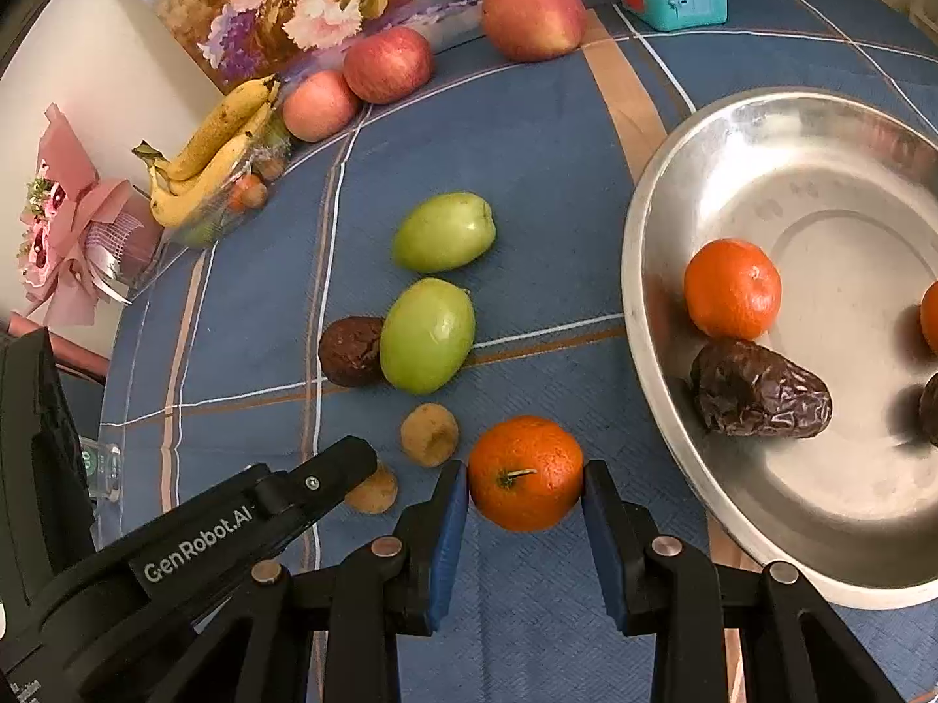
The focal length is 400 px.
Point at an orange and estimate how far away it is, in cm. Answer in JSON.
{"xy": [524, 467], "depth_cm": 10.9}
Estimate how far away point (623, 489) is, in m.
0.143
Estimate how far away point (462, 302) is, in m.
0.160
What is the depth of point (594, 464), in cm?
11.2
